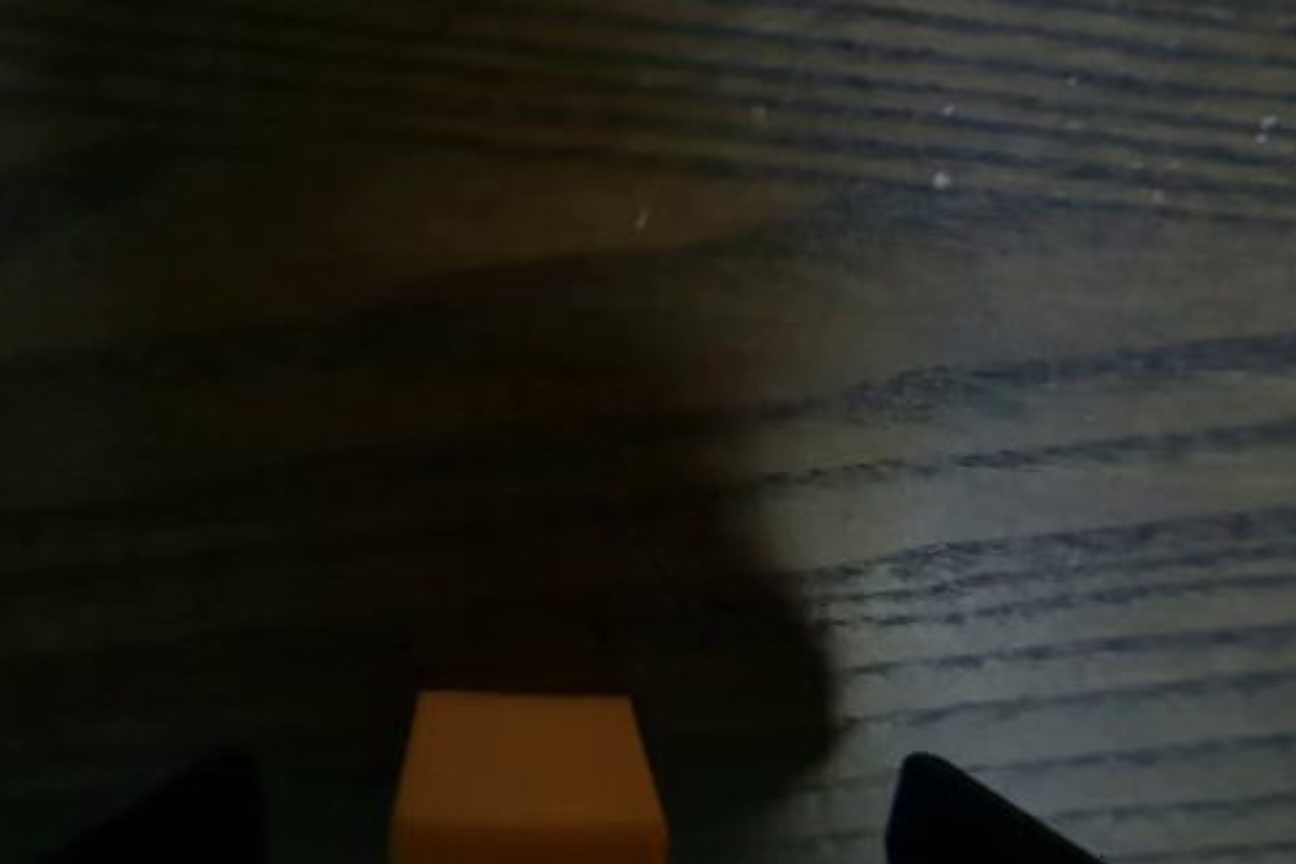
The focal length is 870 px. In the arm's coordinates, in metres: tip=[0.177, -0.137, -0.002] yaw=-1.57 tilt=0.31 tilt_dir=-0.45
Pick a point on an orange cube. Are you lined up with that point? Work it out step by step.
Orange cube: pixel (527, 822)
Where the gripper would land: (568, 807)
Error right in the picture ≈ -0.005 m
Error up in the picture ≈ 0.009 m
Picture right, in the arm's axes = (cos(yaw), sin(yaw)) = (cos(-1.57), sin(-1.57)) = (0.001, -1.000)
Picture up, in the arm's axes = (-sin(yaw), cos(yaw)) = (1.000, 0.001)
Move = error right × picture right + error up × picture up = -0.005 × (0.001, -1.000) + 0.009 × (1.000, 0.001) = (0.009, 0.005) m
Target = tip + move = (0.177, -0.137) + (0.009, 0.005) = (0.186, -0.132) m
Distance to move = √(0.009² + 0.005²) = 0.010 m
Lined up (within 0.02 m)? 0.010 < 0.02, so yes
